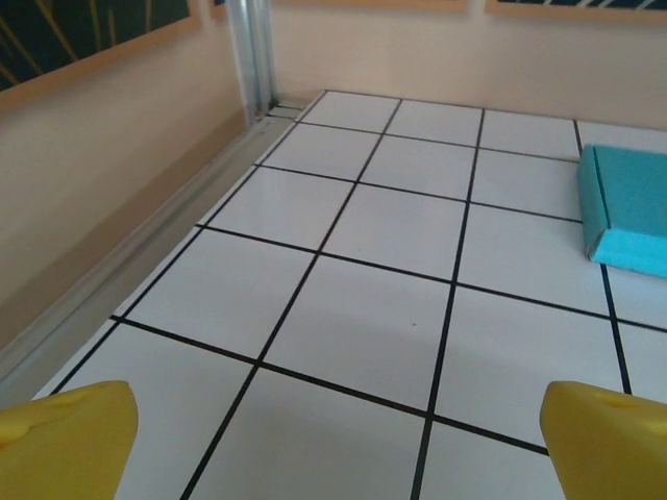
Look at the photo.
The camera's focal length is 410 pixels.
measured fingertip distance to the box located at x=630, y=214:
28.9 cm
